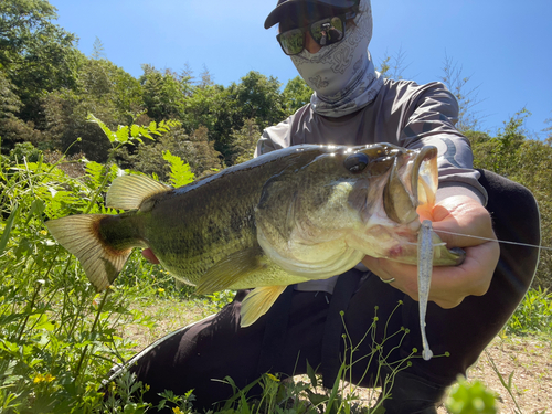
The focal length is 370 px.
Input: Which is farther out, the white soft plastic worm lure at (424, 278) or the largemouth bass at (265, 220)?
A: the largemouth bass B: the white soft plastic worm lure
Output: A
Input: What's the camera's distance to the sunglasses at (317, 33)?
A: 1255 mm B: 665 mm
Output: B
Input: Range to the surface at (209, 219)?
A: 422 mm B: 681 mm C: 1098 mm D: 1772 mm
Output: A
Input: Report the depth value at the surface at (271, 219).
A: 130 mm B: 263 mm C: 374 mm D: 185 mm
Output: C
